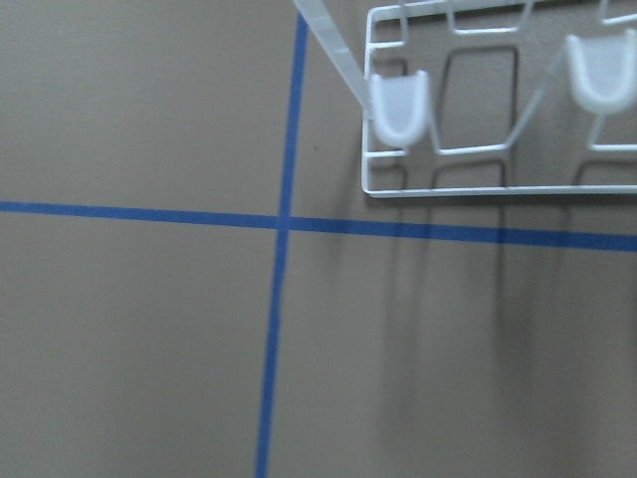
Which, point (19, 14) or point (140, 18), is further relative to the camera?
point (19, 14)

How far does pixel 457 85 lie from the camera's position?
30.8 centimetres

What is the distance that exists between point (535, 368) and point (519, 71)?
188mm

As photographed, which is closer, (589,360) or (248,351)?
(589,360)

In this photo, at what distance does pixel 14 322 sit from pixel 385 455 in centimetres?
35.1

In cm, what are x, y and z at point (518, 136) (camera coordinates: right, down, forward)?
(12.6, -6.4, 29.3)

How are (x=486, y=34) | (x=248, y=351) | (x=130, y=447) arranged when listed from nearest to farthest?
1. (x=486, y=34)
2. (x=248, y=351)
3. (x=130, y=447)

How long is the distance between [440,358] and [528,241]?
0.092m

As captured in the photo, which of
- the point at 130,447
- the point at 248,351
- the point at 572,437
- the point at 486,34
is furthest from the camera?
the point at 130,447

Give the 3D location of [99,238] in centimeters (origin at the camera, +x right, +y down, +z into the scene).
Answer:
(-19.1, 0.1, 39.9)

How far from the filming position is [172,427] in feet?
1.174

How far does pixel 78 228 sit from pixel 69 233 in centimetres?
1.1

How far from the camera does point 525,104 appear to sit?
294 millimetres

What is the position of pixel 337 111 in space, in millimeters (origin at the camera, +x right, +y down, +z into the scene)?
(13, -93, 337)

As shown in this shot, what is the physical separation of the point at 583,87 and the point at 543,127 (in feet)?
0.526

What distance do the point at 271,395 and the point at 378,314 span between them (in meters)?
0.100

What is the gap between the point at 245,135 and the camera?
1.184 ft

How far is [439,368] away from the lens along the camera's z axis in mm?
298

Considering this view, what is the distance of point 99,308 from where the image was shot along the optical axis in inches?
15.42

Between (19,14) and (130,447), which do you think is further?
(19,14)

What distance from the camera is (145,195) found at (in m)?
0.387

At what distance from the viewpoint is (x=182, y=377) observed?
1.178ft

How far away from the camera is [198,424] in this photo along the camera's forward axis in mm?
351
